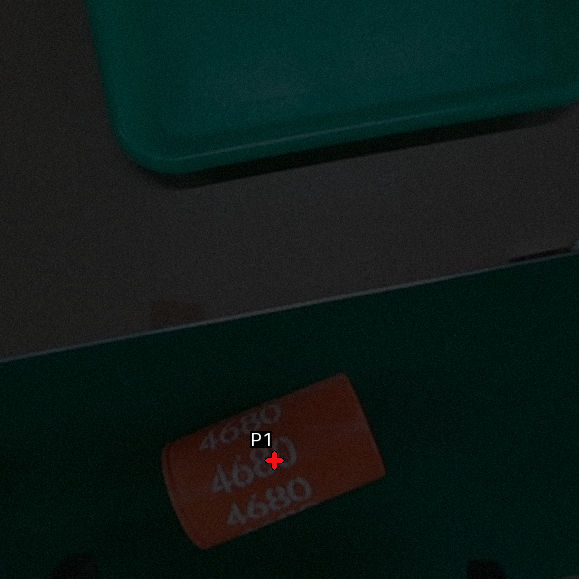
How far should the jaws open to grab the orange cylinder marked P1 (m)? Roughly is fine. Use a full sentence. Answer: Measured across, the orange cylinder marked P1 comes to 0.04 meters.
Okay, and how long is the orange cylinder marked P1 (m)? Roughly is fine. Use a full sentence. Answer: A ruler laid along the orange cylinder marked P1 would read about 0.07 meters.
